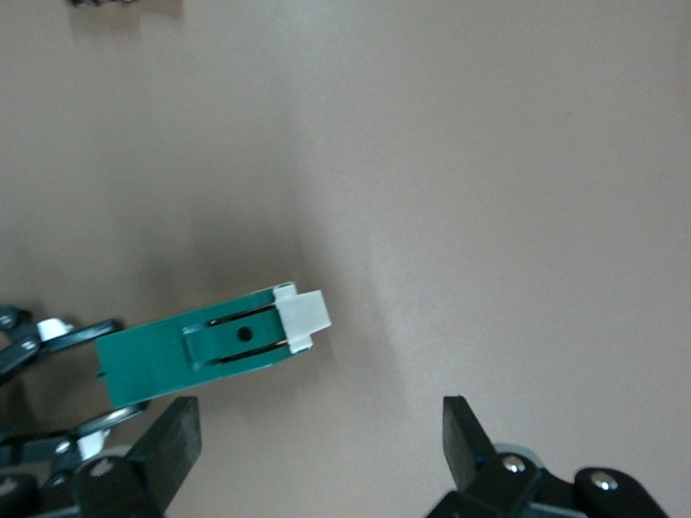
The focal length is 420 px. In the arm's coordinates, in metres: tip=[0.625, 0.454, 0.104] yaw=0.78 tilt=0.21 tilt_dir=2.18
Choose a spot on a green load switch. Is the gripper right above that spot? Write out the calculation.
Green load switch: at (248, 334)
Spot straight below the gripper: (324, 366)
Gap right in the image ~ -0.043 m
Gap up in the image ~ 0.025 m
Image right, in the arm's axes = (cos(yaw), sin(yaw)) = (cos(0.78), sin(0.78)) = (0.711, 0.703)
Image up, in the arm's axes = (-sin(yaw), cos(yaw)) = (-0.703, 0.711)
Move = gap right * image right + gap up * image up = -0.043 * (0.711, 0.703) + 0.025 * (-0.703, 0.711) = (-0.048, -0.012) m
Goal = tip + move = (0.625, 0.454) + (-0.048, -0.012) = (0.577, 0.442) m
Distance to move = sqrt((-0.048)**2 + (-0.012)**2) = 0.049 m
Lined up (within 0.02 m)? 0.049 >= 0.02, so no
